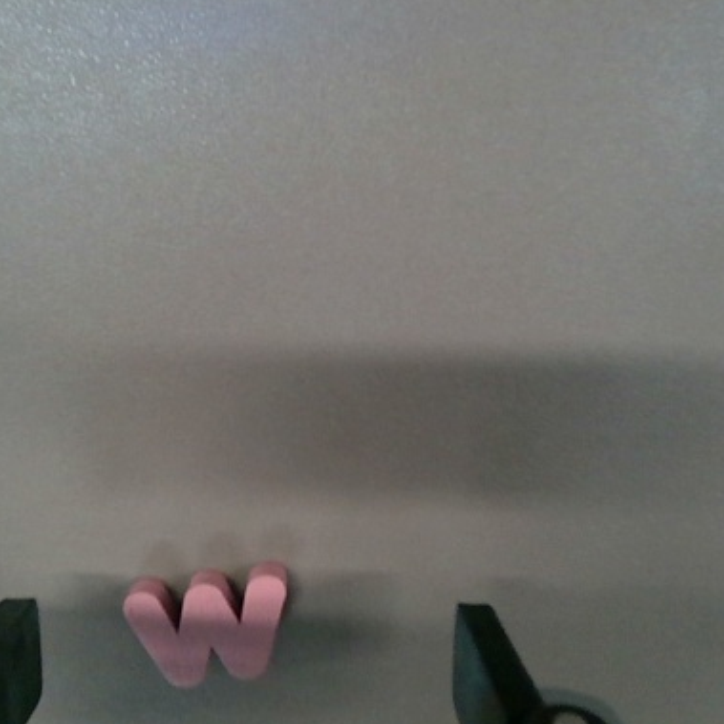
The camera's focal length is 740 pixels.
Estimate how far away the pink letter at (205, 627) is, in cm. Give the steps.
Actual size: about 3.2 cm
Edge pixels: (138, 636), (280, 618)
Size in the image = sqrt((280 - 138)^2 + (636 - 618)^2) = 143 px
Depth = focal length * actual size / size in the image = 740 * 3.2 / 143 = 16.6 cm
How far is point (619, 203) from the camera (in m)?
0.156
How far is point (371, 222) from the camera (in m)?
0.156
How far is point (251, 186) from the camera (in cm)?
15.5
